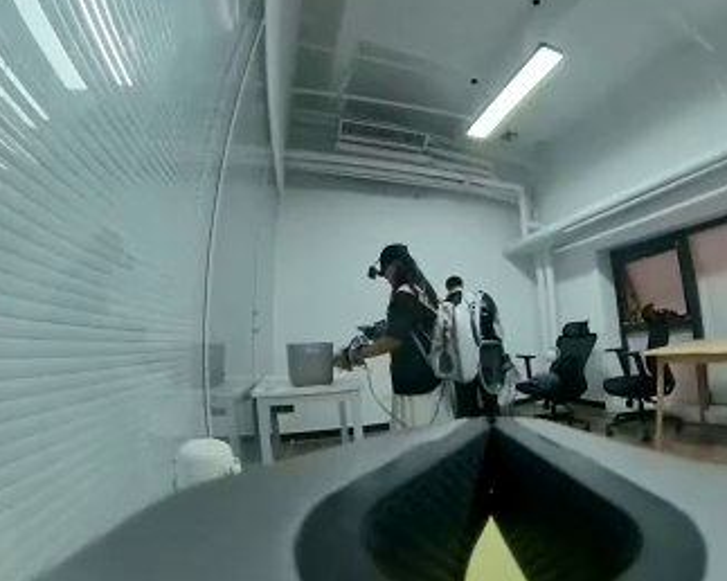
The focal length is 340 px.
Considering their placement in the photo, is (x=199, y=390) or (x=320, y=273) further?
(x=320, y=273)

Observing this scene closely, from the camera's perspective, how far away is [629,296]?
7.819ft

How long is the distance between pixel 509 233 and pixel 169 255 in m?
3.299

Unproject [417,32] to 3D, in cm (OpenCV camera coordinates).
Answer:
(26.6, -183.6, 204.2)

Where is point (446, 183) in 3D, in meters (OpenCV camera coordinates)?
(0.808, -1.094, 3.284)

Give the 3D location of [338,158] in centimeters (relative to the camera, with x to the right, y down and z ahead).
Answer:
(-26.7, -119.4, 307.9)

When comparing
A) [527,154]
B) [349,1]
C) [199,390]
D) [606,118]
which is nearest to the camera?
[199,390]

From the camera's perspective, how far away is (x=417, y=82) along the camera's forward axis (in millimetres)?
2498

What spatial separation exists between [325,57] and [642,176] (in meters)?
2.656

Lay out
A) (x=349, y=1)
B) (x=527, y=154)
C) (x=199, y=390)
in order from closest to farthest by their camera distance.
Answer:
(x=199, y=390), (x=349, y=1), (x=527, y=154)

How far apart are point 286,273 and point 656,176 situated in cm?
312.4

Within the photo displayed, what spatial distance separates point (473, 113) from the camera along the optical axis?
2805mm

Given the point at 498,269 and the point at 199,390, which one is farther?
the point at 498,269

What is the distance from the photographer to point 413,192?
3405 millimetres

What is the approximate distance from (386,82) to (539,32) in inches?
50.56

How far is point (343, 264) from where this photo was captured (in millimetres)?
3164

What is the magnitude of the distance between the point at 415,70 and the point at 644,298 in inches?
108.95

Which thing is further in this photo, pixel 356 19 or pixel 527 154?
pixel 527 154

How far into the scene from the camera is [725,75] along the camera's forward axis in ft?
3.629

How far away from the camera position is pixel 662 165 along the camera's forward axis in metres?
1.752

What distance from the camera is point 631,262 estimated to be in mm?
2353

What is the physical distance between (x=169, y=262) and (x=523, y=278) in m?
3.308

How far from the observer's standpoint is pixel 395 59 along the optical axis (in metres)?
2.287
